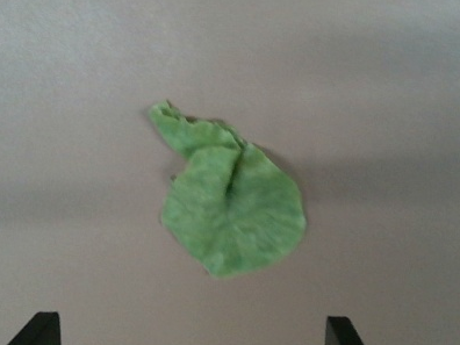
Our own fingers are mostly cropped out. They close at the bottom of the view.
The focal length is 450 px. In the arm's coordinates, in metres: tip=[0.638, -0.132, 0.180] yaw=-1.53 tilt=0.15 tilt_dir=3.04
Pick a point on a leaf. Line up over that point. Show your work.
Leaf: pixel (232, 208)
Going straight down, the gripper lands at: (212, 200)
Offset right in the picture ≈ 0.015 m
Offset up in the picture ≈ -0.011 m
Picture right, in the arm's axes = (cos(yaw), sin(yaw)) = (cos(-1.53), sin(-1.53)) = (0.041, -0.999)
Picture up, in the arm's axes = (-sin(yaw), cos(yaw)) = (0.999, 0.041)
Move = offset right * picture right + offset up * picture up = 0.015 * (0.041, -0.999) + (-0.011) * (0.999, 0.041) = (-0.010, -0.015) m
Goal = tip + move = (0.638, -0.132) + (-0.010, -0.015) = (0.628, -0.147) m
Length of the move = sqrt((-0.010)^2 + (-0.015)^2) = 0.018 m
Lined up before the move (within 0.02 m)? 0.018 < 0.02, so yes
